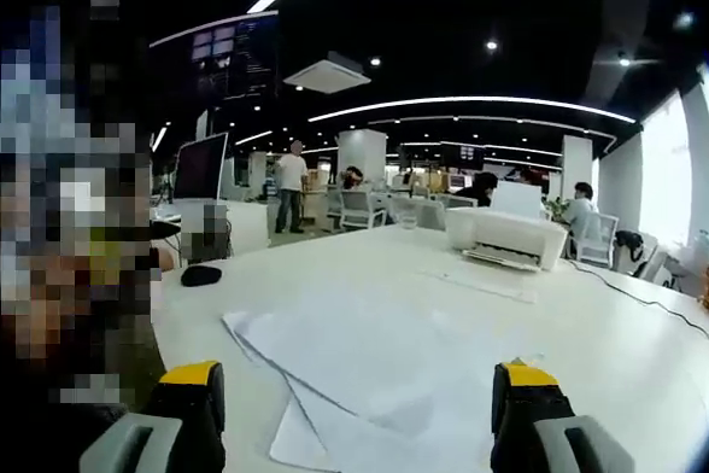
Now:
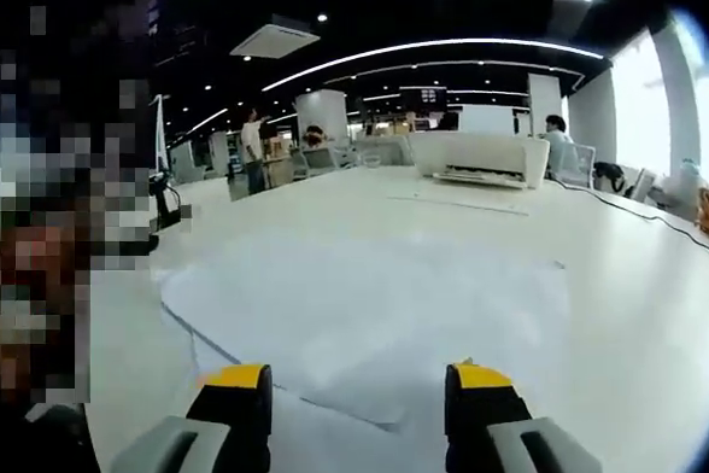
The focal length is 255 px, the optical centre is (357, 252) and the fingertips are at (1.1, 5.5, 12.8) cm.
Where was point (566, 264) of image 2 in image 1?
[567, 352]
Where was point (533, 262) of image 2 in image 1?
[539, 348]
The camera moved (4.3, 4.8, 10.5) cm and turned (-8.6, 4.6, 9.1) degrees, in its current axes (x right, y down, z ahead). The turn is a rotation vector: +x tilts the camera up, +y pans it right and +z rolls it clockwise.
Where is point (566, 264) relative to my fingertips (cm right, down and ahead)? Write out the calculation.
Same point in image 1: (567, 352)
Lens distortion: too large to triangulate
Estimated depth ≈ 20.8 cm
Right of the camera ≈ 22.7 cm
Down from the camera ≈ 1.3 cm
Offset = (right, down, depth) - fingertips = (22.7, 1.3, 20.8) - (1.1, 5.5, 12.8) = (21.6, -4.2, 8.0) cm
Between the fingers? no
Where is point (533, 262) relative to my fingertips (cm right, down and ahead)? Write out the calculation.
Same point in image 1: (539, 348)
Lens distortion: too large to triangulate
Estimated depth ≈ 22.2 cm
Right of the camera ≈ 18.6 cm
Down from the camera ≈ 1.0 cm
Offset = (right, down, depth) - fingertips = (18.6, 1.0, 22.2) - (1.1, 5.5, 12.8) = (17.5, -4.5, 9.4) cm
Between the fingers? no
